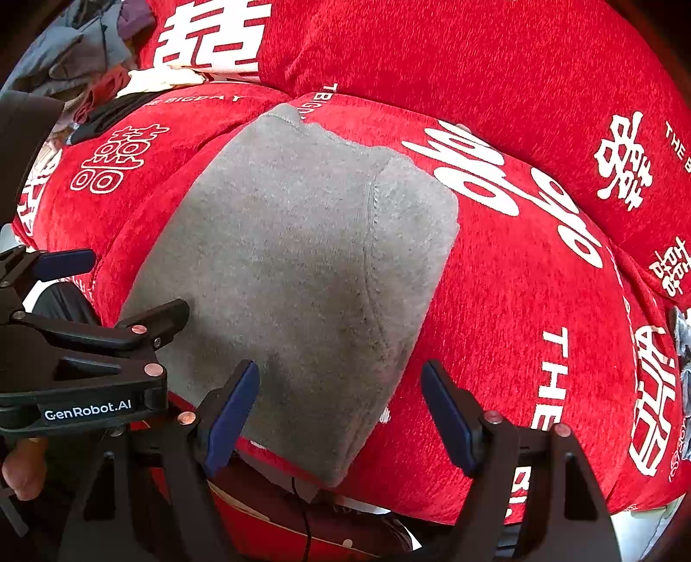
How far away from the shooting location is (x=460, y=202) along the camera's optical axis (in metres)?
0.258

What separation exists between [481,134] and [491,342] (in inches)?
15.03

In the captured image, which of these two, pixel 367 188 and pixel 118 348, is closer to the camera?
pixel 118 348

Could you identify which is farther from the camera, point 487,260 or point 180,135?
point 180,135

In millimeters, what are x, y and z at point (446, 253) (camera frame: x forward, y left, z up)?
(171, -75, 29)

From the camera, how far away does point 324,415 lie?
12.9cm

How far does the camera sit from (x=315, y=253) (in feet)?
0.540

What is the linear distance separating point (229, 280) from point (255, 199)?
6.3cm

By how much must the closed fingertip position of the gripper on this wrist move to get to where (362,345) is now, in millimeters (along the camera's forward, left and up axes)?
(11, -12, 10)

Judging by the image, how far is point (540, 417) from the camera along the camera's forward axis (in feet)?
0.544

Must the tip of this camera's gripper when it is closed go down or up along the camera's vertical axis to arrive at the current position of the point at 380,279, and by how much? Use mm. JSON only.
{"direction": "up", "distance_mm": 47}

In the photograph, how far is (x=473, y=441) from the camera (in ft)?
0.217

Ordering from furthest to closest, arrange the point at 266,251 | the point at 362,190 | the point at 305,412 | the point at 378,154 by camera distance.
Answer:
1. the point at 378,154
2. the point at 362,190
3. the point at 266,251
4. the point at 305,412

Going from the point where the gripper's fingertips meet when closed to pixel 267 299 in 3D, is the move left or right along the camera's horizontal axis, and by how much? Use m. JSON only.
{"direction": "left", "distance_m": 0.042}

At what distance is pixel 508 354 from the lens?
0.187 meters

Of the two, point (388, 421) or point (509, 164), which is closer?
point (388, 421)

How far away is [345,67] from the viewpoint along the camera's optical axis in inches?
13.42

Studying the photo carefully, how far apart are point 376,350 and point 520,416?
152 millimetres

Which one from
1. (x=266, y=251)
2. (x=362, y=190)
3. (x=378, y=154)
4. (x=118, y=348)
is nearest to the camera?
(x=118, y=348)

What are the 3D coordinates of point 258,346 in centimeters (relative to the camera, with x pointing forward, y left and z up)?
(14.4, 4.4, -2.9)

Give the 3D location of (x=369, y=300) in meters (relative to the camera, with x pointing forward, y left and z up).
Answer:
(0.151, -0.018, -0.003)

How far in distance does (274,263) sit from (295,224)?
0.106 feet

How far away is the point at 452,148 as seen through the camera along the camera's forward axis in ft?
1.080

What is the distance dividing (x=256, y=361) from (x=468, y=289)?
175mm

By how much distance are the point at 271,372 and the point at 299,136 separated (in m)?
0.211

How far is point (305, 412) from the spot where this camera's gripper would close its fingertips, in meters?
0.031

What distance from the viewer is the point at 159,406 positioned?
0.077 metres
